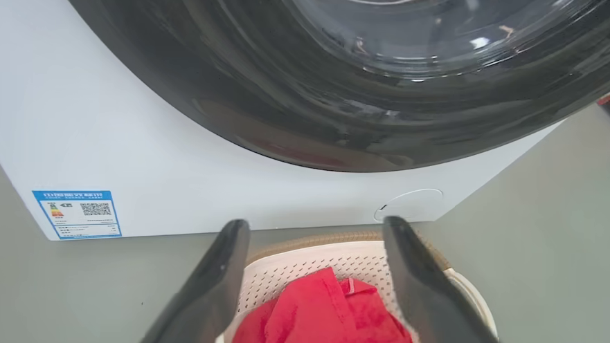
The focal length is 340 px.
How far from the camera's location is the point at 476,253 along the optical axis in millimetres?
553

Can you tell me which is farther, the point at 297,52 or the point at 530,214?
the point at 530,214

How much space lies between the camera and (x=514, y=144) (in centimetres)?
40.0

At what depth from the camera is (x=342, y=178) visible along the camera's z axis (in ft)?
1.25

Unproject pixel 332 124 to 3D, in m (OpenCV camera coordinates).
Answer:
(0.021, -0.037, 0.267)

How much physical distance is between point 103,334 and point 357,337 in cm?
26.4

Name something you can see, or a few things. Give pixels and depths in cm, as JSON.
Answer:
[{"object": "basket", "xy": [301, 258], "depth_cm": 35.5}]

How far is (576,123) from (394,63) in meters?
0.99

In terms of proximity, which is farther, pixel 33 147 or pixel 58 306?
pixel 58 306

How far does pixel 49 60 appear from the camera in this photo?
0.653 feet

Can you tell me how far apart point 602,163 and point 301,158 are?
986 mm

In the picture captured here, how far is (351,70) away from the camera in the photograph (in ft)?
0.82

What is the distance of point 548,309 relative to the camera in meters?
0.53

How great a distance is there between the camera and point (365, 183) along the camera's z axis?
402mm

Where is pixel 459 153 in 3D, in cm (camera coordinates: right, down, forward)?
(14.9, -1.7, 31.8)

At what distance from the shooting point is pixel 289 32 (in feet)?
0.71

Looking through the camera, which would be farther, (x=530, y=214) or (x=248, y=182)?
(x=530, y=214)

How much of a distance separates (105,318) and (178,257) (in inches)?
3.73
